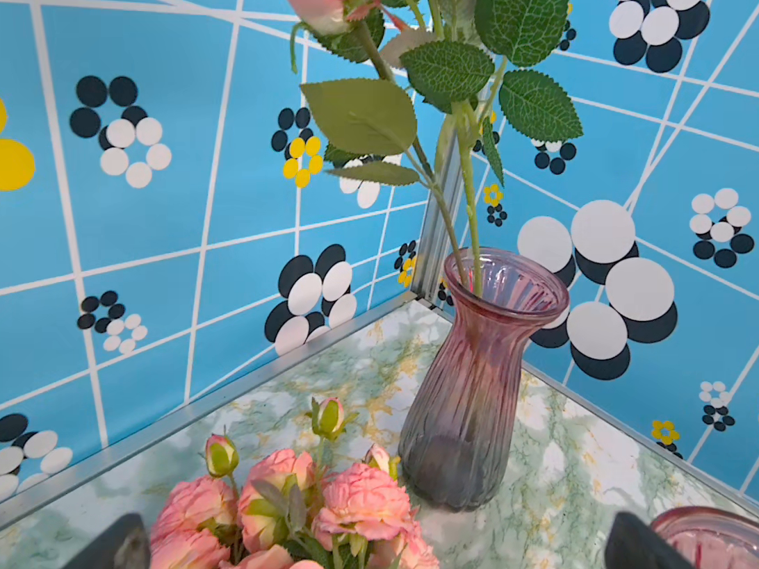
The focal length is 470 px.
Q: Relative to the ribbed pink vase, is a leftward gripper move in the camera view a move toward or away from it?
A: away from
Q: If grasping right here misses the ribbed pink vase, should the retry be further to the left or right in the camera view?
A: right
